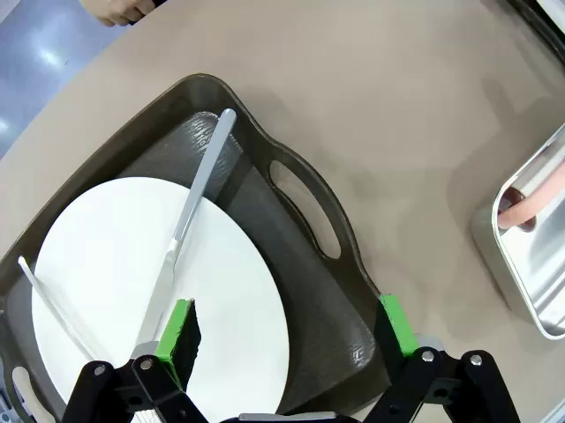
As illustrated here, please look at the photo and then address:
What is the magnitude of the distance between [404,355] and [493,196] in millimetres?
197

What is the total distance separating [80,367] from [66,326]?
4.2cm

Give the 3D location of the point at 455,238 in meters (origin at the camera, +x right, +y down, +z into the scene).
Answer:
(0.137, 0.017, 0.227)

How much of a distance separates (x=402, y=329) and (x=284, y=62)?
238 mm

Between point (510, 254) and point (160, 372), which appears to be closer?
point (160, 372)

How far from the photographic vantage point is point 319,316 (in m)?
0.233

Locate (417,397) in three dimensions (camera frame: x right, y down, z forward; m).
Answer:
(0.037, 0.050, 0.073)

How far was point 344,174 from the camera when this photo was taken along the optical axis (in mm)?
243

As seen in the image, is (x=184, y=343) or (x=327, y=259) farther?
(x=327, y=259)

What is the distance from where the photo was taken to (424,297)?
0.741 ft

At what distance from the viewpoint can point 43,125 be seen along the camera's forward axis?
0.961 feet

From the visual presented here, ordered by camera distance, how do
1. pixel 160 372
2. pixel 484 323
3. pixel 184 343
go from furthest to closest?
1. pixel 484 323
2. pixel 184 343
3. pixel 160 372

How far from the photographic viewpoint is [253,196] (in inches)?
9.76

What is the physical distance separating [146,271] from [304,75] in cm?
20.9

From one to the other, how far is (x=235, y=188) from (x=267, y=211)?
3.2cm

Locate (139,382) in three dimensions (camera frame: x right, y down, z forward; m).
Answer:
(-0.046, 0.054, 0.087)

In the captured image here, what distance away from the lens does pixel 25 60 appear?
4.776ft

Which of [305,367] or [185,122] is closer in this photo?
[305,367]

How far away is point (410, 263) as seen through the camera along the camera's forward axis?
0.755 feet

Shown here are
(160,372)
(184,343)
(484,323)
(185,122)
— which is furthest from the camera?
(185,122)

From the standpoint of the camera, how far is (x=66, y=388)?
0.767 ft

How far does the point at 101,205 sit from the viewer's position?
0.791 ft

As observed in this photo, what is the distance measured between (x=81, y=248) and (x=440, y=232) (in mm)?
302
